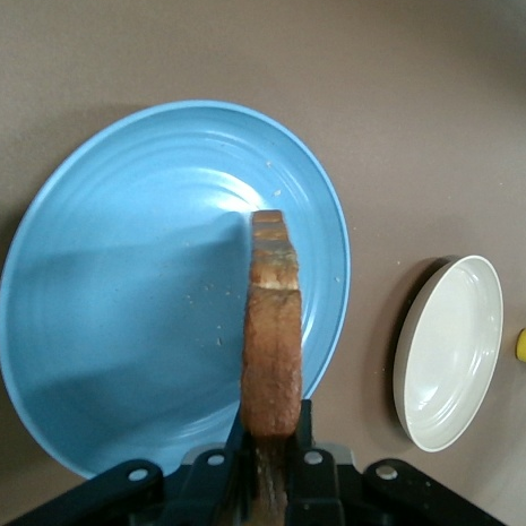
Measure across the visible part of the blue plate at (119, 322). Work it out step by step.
Physical size ≈ 19.9 cm
Edges: (2, 373), (335, 194)
Size in the image = √((335 - 2)² + (373 - 194)²) = 378 px
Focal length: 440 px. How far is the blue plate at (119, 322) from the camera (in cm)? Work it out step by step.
Depth = focal length × physical size / size in the image = 440 × 19.9 / 378 = 23.2 cm
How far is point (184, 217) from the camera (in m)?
0.235
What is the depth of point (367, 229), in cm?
35.8
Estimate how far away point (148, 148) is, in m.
0.211
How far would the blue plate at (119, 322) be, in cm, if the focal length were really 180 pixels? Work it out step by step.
Depth = focal length × physical size / size in the image = 180 × 19.9 / 378 = 9.5 cm
